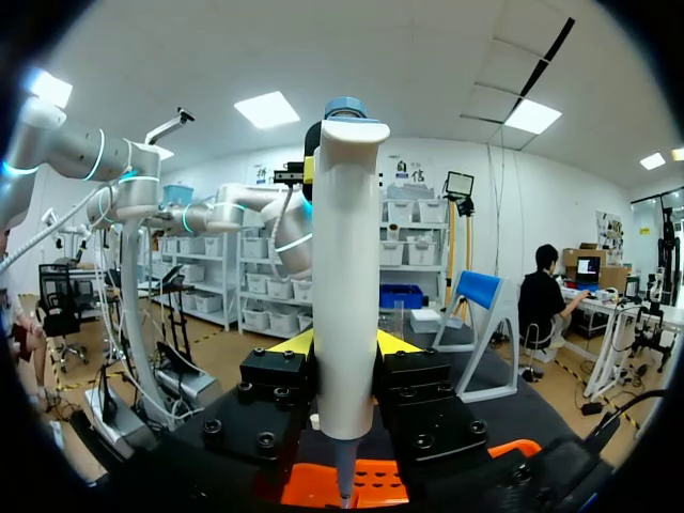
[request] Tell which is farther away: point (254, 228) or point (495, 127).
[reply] The farther one is point (254, 228).
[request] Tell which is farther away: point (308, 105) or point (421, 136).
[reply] The farther one is point (421, 136).
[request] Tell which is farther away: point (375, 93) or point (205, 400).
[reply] The farther one is point (375, 93).
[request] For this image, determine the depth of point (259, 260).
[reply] Roughly 2.45 m from the viewpoint.
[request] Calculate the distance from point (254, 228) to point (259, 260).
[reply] approx 0.69 m
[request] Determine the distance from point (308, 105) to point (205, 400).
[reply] Looks like 2.70 m.
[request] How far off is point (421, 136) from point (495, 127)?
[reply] I'd say 1.02 m.
